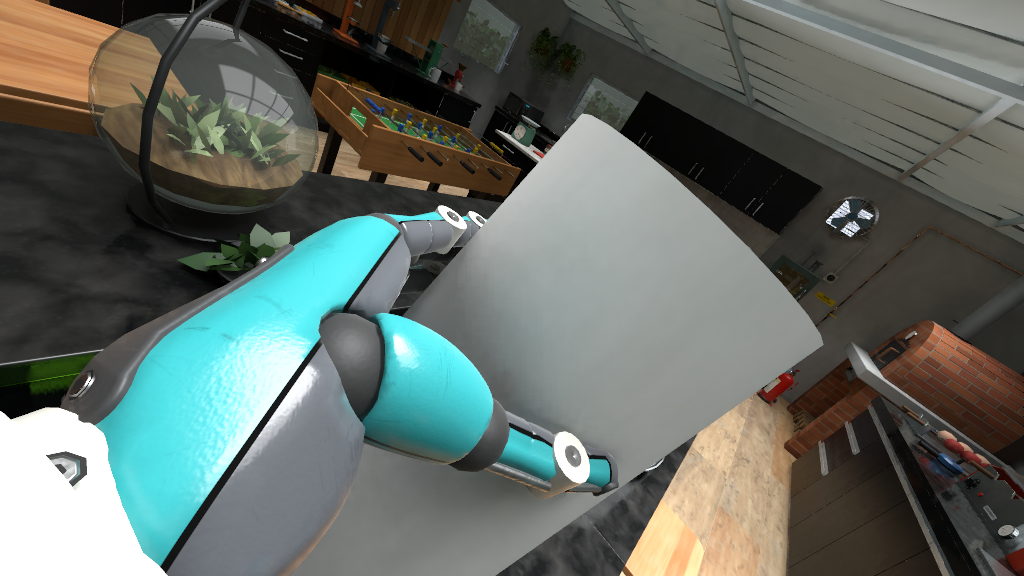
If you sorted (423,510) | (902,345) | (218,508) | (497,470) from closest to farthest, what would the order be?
(218,508) → (497,470) → (423,510) → (902,345)

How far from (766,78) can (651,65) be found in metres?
1.987

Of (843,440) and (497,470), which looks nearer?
(497,470)

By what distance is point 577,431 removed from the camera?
90 mm

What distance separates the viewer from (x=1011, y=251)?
363.7 cm

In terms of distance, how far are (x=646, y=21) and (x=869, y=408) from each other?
426.7cm

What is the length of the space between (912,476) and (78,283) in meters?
3.117

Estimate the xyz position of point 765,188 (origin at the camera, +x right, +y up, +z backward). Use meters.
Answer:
(2.898, 1.137, -4.451)

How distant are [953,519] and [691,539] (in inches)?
59.33

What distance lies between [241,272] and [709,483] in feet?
9.825

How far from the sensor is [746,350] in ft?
0.272

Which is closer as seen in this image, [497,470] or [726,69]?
[497,470]

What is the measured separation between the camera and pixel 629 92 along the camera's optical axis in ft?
18.350

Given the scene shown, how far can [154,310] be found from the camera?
1.239 ft

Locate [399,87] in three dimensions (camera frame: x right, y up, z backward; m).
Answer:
(-1.424, 2.538, -4.928)

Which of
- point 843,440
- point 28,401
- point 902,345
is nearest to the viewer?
point 28,401

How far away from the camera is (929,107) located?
2540 mm

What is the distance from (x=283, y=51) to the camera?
3337 mm

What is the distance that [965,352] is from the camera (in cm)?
314.3

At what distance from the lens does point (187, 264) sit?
0.429 meters

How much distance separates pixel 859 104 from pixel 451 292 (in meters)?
4.316

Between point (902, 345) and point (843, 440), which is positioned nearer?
point (843, 440)

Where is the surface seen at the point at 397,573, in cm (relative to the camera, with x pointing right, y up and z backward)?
(-3.3, -8.2, -11.1)
